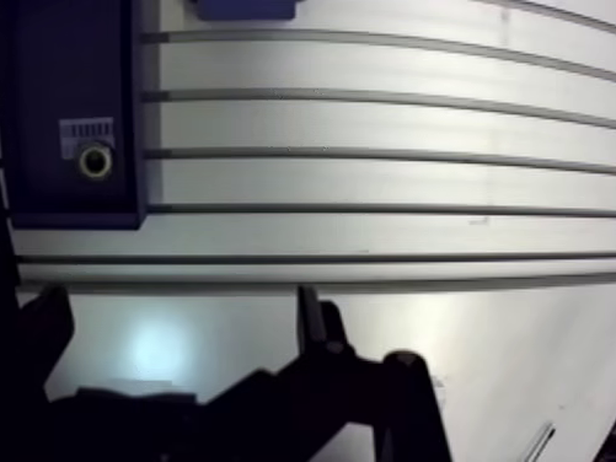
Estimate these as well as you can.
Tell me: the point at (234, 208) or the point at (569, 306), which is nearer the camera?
Out of the point at (234, 208) and the point at (569, 306), closest to the camera is the point at (234, 208).
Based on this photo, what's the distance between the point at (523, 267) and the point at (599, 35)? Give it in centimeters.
distance from the point at (523, 267) to the point at (599, 35) is roughly 25.9 centimeters
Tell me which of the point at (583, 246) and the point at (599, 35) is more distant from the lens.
Out of the point at (583, 246) and the point at (599, 35), the one further from the camera is the point at (583, 246).
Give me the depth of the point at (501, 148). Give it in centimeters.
Relative to the camera, the point at (501, 148) sits at a depth of 41.4 centimeters.
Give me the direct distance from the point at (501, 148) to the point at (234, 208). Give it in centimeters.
The distance of the point at (501, 148) from the point at (234, 208) is about 25.5 centimeters.
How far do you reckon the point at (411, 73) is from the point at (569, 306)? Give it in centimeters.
As the crow flies, the point at (411, 73) to the point at (569, 306) is 32.4 centimeters.
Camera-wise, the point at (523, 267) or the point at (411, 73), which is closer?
Comparing how far the point at (523, 267) and the point at (411, 73) are from the camera, the nearer is the point at (411, 73).
